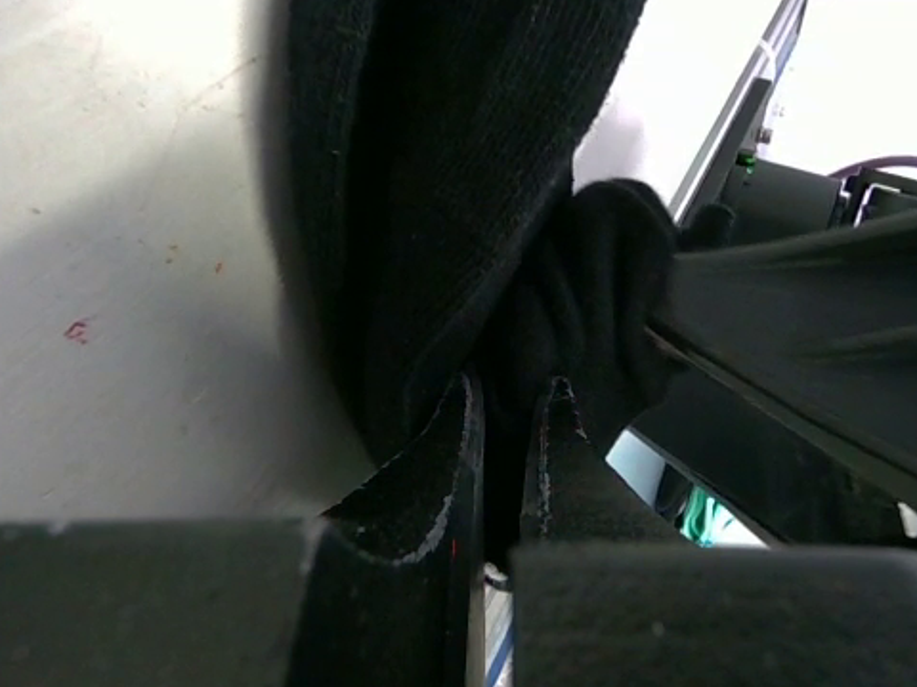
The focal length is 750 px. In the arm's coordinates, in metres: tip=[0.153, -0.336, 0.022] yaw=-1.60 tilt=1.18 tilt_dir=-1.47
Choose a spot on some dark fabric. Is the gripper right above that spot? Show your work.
Dark fabric: pixel (465, 14)
Spot straight below the gripper: (519, 389)
Offset right in the image ≈ -0.002 m
Offset up in the image ≈ 0.076 m
Image right, in the arm's axes = (cos(yaw), sin(yaw)) = (cos(-1.60), sin(-1.60)) = (-0.029, -1.000)
Image up, in the arm's axes = (-sin(yaw), cos(yaw)) = (1.000, -0.029)
Move = offset right × image right + offset up × image up = -0.002 × (-0.029, -1.000) + 0.076 × (1.000, -0.029) = (0.076, 0.000) m
Goal = tip + move = (0.153, -0.336) + (0.076, 0.000) = (0.229, -0.336) m
Length of the move = √(0.076² + 0.000²) = 0.076 m
Lined up (within 0.02 m)? 0.076 ≥ 0.02, so no
